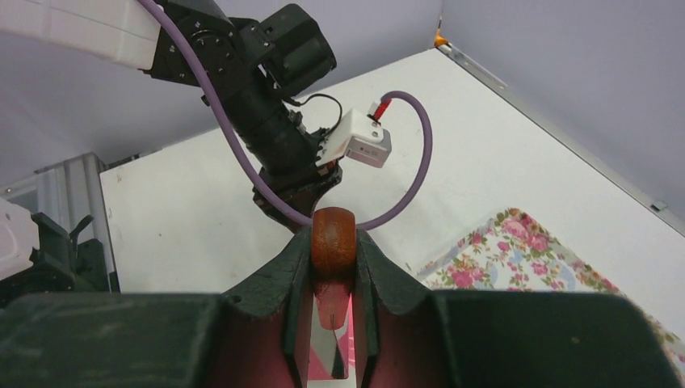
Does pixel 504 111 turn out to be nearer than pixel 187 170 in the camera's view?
No

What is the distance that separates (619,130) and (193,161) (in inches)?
26.96

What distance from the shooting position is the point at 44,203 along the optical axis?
0.537 m

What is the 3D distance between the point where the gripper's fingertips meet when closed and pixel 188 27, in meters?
0.197

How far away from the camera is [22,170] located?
56.2cm

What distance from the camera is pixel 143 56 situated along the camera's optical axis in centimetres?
24.3

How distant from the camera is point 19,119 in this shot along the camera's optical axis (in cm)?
50.8

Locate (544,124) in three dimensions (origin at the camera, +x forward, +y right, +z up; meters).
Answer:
(0.622, 0.366, 0.124)

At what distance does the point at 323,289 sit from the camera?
0.381 ft

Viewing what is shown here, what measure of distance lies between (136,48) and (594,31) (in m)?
0.598

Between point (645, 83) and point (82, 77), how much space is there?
31.64 inches

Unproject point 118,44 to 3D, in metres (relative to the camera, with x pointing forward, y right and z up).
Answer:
(0.230, -0.147, 0.099)

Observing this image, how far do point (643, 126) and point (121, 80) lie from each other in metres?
0.789

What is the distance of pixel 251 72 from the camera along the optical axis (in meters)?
0.299

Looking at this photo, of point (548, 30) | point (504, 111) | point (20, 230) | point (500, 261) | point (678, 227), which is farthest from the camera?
point (504, 111)

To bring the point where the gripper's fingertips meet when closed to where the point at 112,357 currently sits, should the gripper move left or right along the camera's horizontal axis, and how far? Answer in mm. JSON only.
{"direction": "left", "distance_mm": 16}

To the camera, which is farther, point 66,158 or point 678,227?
point 66,158

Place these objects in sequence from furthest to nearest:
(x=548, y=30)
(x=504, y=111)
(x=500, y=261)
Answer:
(x=504, y=111), (x=548, y=30), (x=500, y=261)

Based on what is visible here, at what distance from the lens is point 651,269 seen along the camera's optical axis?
17.70 inches

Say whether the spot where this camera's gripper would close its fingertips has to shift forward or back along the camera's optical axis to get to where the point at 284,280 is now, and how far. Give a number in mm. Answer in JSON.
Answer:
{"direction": "back", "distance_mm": 62}

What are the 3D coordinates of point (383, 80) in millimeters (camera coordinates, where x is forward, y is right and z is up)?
(702, 87, 226)

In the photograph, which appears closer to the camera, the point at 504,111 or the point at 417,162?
the point at 417,162

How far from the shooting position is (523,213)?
489mm

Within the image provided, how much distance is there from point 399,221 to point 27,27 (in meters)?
0.426

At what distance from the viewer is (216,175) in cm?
56.7

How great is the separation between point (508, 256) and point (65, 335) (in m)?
0.503

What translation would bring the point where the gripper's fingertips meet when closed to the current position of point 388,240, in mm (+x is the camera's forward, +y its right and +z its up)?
(337, 70, -47)
